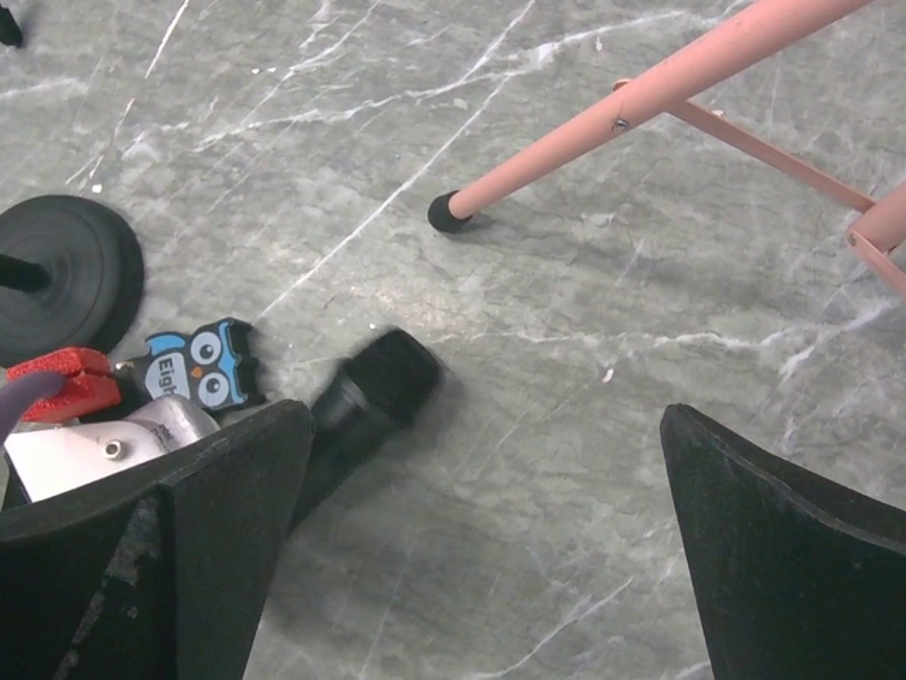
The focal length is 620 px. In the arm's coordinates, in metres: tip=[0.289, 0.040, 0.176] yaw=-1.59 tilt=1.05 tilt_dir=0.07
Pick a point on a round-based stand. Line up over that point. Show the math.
Round-based stand: at (58, 233)
Going straight down, the gripper lands at: (543, 431)
Offset right in the image ≈ -0.281 m
Offset up in the image ≈ 0.114 m
Image right, in the arm's axes = (cos(yaw), sin(yaw)) = (cos(-1.59), sin(-1.59)) = (-0.019, -1.000)
Image up, in the arm's axes = (-sin(yaw), cos(yaw)) = (1.000, -0.019)
Move = offset right · image right + offset up · image up = -0.281 · (-0.019, -1.000) + 0.114 · (1.000, -0.019) = (0.119, 0.279) m
Goal = tip + move = (0.289, 0.040) + (0.119, 0.279) = (0.408, 0.319) m
Length of the move = √(0.119² + 0.279²) = 0.303 m
Lined up already (within 0.02 m)? 0.303 ≥ 0.02, so no
